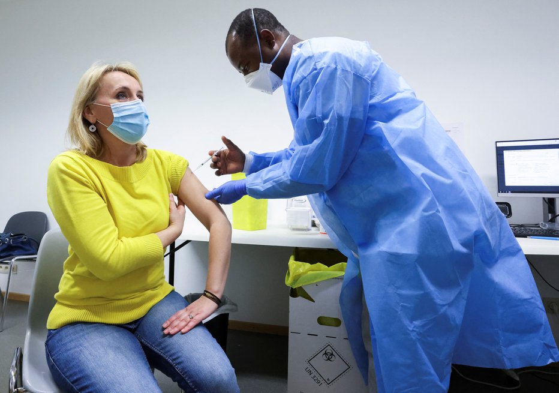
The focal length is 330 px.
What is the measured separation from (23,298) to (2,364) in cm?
136

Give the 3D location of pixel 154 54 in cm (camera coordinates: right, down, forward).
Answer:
(-98, -111, 259)

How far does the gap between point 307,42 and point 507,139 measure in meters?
1.67

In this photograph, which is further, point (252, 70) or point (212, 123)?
point (212, 123)

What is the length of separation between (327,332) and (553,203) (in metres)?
1.50

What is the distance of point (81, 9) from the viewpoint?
279 centimetres

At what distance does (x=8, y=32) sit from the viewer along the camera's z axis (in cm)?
305

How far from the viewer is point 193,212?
1.23m

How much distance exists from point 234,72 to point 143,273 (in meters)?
1.80

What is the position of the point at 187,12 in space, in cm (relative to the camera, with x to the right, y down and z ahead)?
(-70, -139, 250)

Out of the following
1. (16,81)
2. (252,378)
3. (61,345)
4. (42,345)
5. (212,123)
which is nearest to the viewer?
(61,345)

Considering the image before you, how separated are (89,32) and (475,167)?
3158 millimetres

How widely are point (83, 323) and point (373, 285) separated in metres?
0.80

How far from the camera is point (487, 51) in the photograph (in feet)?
6.64

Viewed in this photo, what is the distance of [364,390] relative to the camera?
1.34 m

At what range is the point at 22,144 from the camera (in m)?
2.95

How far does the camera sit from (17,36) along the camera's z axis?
9.88ft

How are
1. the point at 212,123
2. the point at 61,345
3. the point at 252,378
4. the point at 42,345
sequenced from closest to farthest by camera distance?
the point at 61,345 < the point at 42,345 < the point at 252,378 < the point at 212,123

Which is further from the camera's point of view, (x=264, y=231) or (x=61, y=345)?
(x=264, y=231)

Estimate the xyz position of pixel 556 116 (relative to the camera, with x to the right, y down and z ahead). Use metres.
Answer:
(1.64, -0.48, 1.95)

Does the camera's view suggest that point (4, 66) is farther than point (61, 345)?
Yes

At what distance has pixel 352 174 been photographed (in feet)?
3.06

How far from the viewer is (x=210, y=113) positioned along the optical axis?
2451 mm
